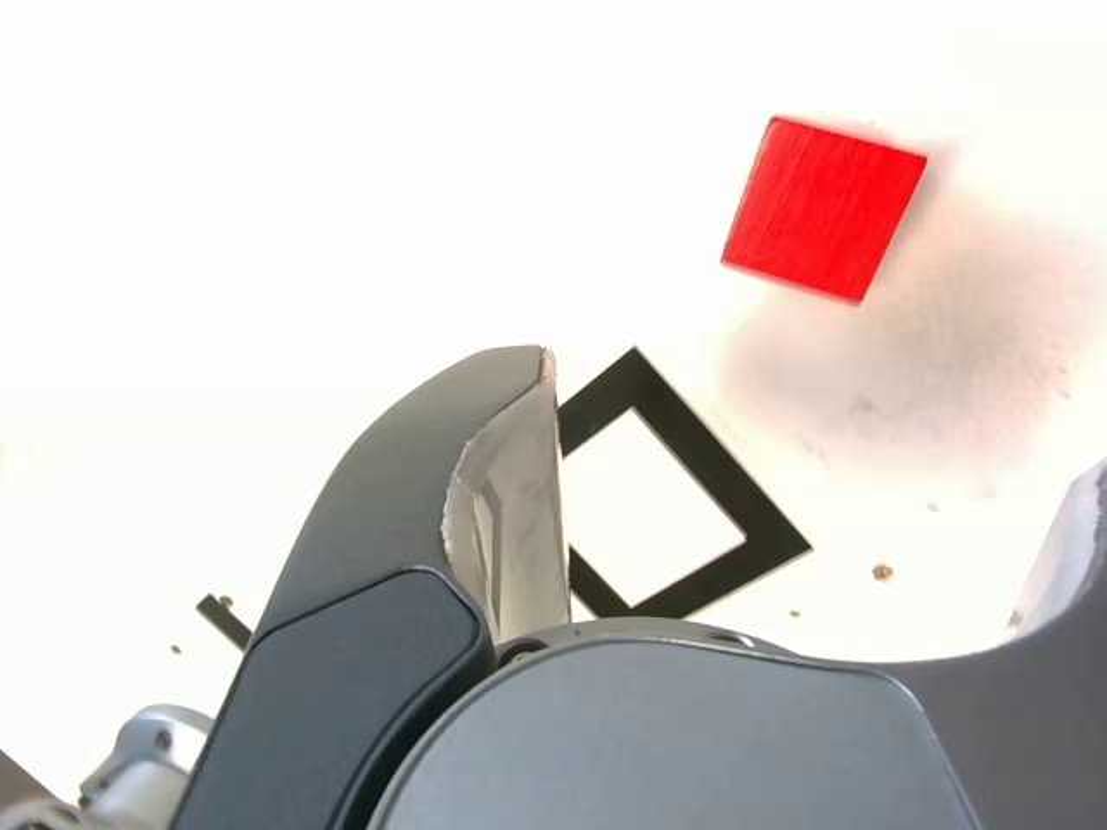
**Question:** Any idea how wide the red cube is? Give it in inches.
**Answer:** Approx. 1.6 inches.

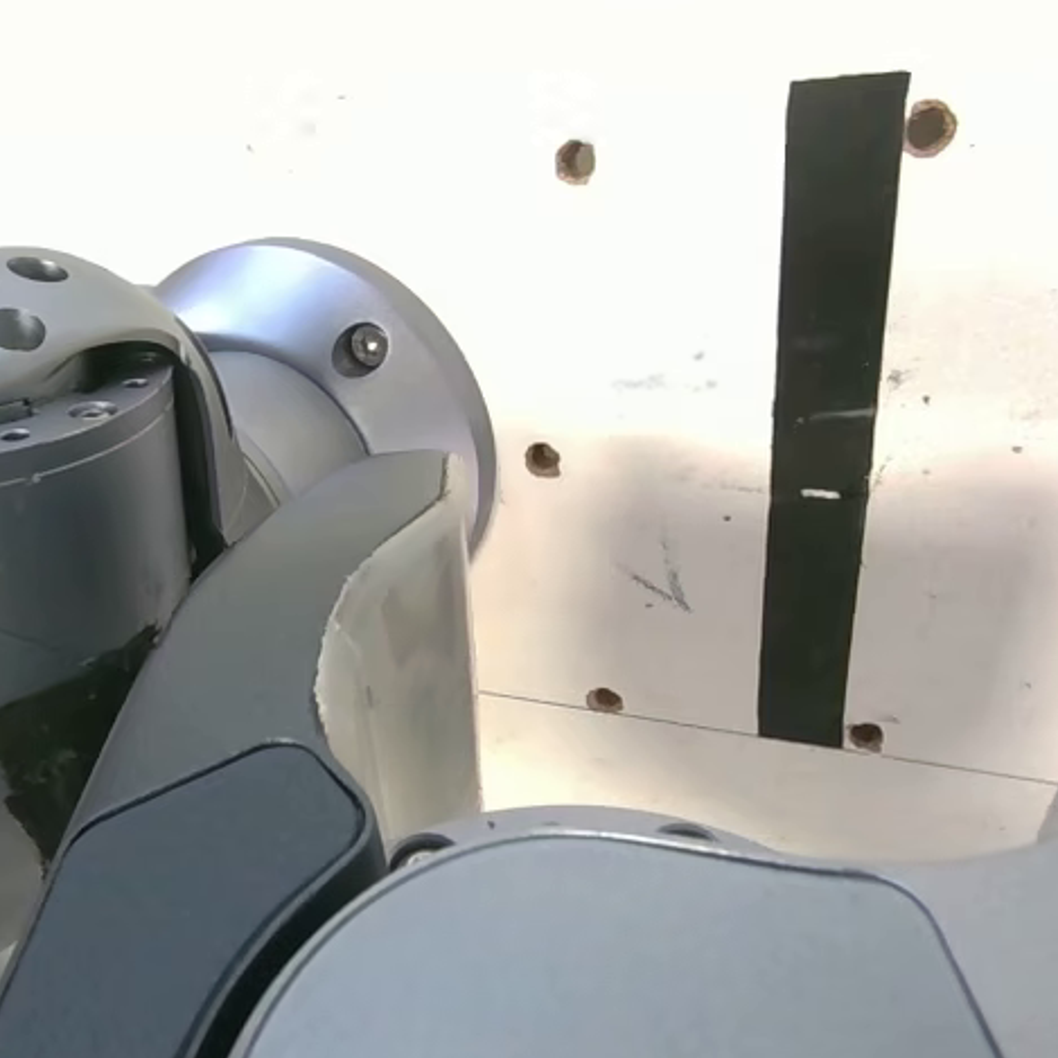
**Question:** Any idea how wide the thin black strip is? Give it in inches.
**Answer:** Approx. 0.8 inches.

